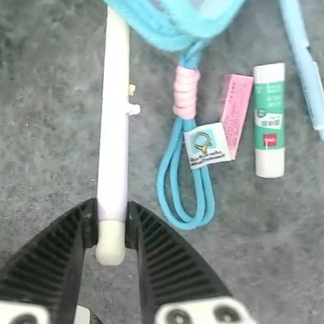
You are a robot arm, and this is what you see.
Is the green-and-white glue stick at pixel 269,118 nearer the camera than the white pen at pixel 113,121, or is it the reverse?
the white pen
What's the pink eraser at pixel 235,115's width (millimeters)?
17 mm
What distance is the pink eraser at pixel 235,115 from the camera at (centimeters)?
21.3 cm
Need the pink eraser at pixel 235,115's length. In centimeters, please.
4.7 cm
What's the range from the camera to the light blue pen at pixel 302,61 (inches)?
8.6 in
